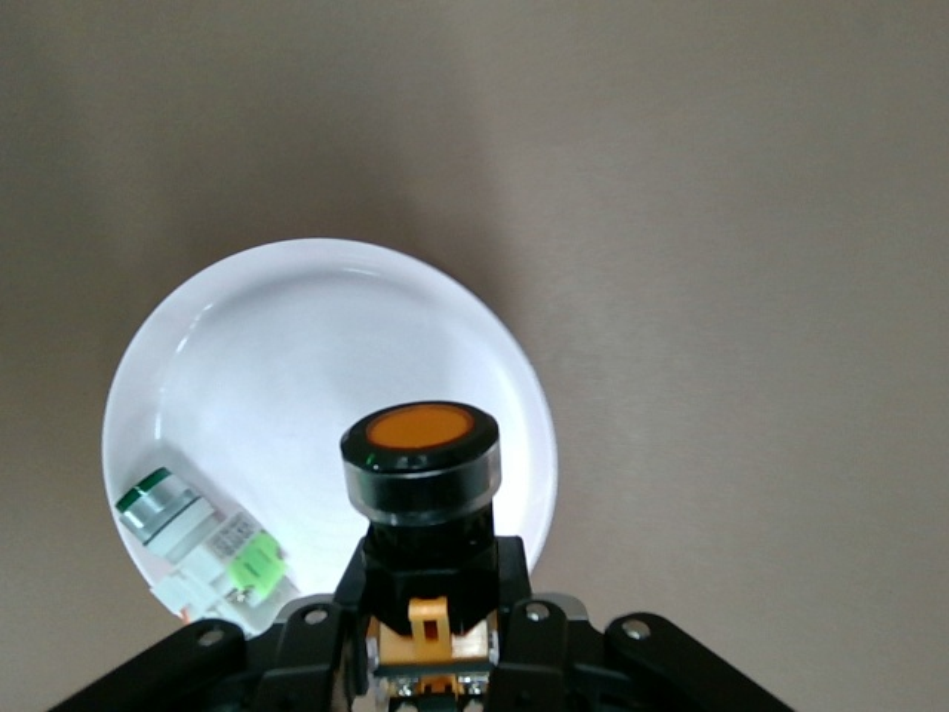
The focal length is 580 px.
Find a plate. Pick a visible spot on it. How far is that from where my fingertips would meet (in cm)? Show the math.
Where the fingertips would meet: pixel (440, 567), depth ≈ 16.4 cm
Plate: pixel (298, 341), depth ≈ 23.9 cm
Forward = object depth - fingertip depth = 23.9 - 16.4 = 7.5 cm
Right of the fingertips ≈ -6.4 cm
Down from the fingertips ≈ -6.7 cm
Total distance = sqrt(forward^2 + right^2 + down^2) = sqrt(7.5^2 + (-6.4)^2 + (-6.7)^2) = 11.9 cm
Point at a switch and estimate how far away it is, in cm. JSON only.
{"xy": [423, 460], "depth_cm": 11.4}
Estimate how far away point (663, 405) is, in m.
0.242
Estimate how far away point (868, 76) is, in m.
0.222
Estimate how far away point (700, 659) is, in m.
0.099
